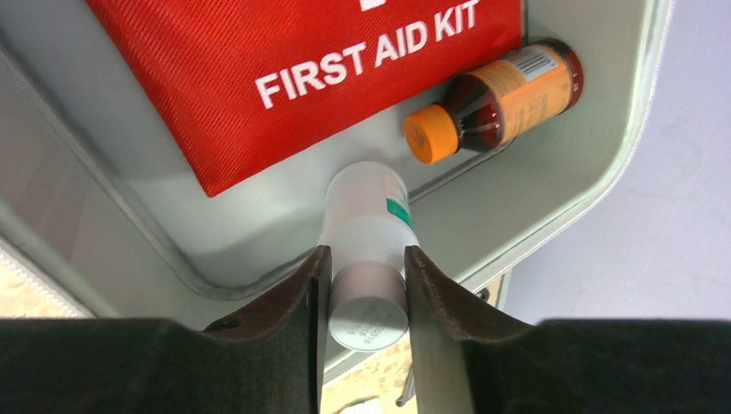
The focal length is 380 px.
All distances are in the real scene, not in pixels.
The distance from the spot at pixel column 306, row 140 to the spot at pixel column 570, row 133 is 6.2 inches.
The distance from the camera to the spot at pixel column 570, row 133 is 8.7 inches.
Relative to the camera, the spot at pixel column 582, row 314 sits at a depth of 14.0 inches.
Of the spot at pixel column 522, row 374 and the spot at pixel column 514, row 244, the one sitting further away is the spot at pixel column 514, row 244.
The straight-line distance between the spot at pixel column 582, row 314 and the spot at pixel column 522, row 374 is 14.7 inches.
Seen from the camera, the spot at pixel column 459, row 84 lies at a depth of 7.5 inches.
